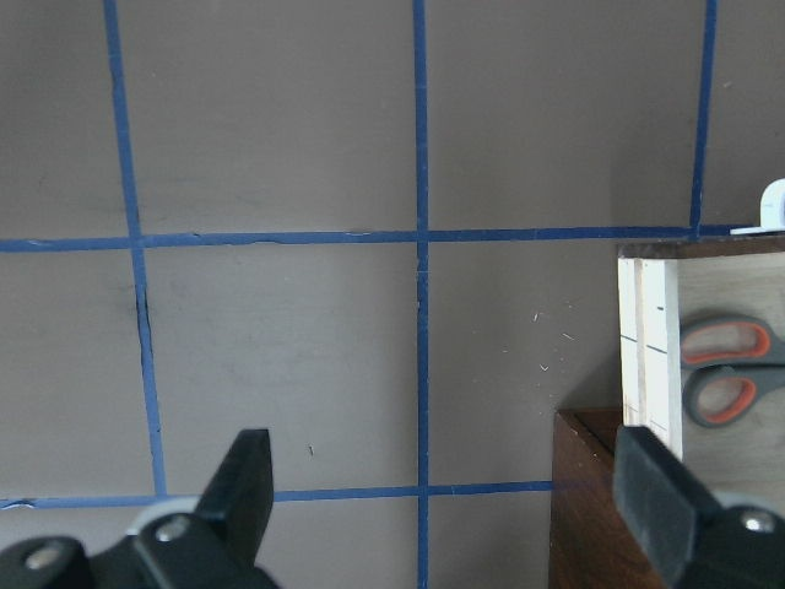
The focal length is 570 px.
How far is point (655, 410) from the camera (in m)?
0.36
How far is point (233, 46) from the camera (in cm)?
45.1
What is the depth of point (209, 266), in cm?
48.2
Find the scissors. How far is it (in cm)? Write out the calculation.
Location: (734, 352)
Edges: (732, 315), (732, 422)
Size in pixels = 422 − 315 = 107 px
True size ≈ 7.4 cm
Distance = focal length × true size ÷ size in pixels = 570 × 7.4 ÷ 107 = 39.4 cm
